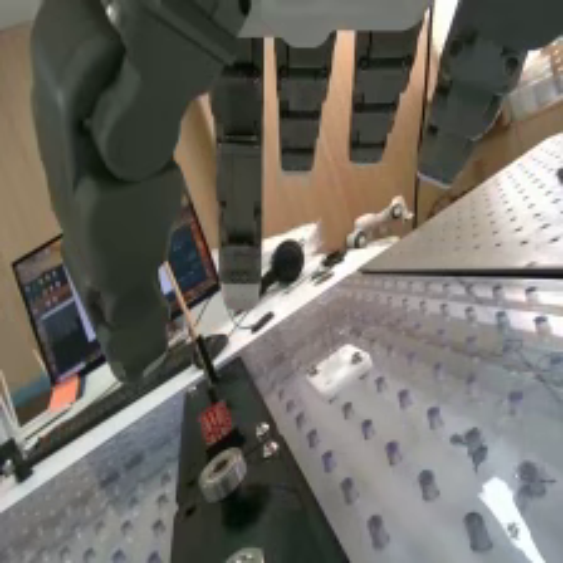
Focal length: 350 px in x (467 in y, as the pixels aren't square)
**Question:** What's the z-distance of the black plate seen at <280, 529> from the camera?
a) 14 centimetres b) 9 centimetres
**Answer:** a

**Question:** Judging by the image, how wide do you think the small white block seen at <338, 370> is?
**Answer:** 2 centimetres

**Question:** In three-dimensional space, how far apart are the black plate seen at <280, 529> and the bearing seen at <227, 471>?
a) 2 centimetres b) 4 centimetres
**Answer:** b

